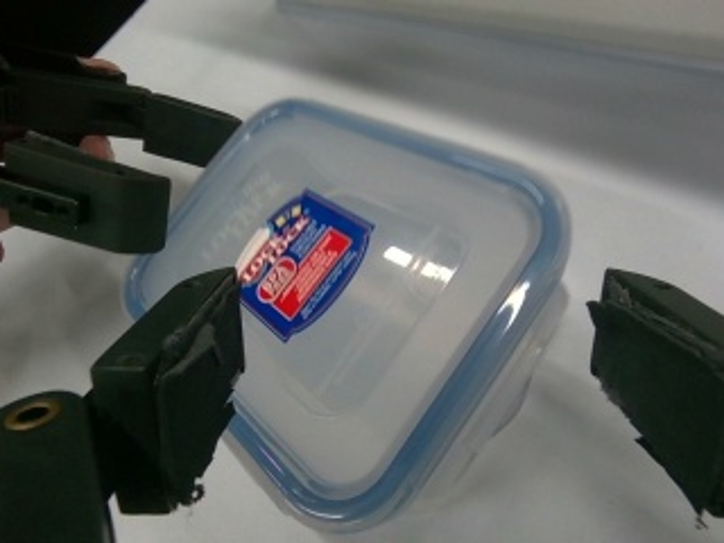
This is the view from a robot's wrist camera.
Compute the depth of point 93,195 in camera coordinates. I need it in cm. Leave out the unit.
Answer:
12.8
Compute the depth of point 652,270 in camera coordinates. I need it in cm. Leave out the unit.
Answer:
13.9
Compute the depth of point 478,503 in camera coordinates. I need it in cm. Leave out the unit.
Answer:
13.3
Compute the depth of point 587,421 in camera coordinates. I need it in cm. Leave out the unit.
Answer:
12.9
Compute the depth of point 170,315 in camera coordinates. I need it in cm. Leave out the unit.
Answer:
7.8
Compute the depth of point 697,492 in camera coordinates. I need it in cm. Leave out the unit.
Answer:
6.8
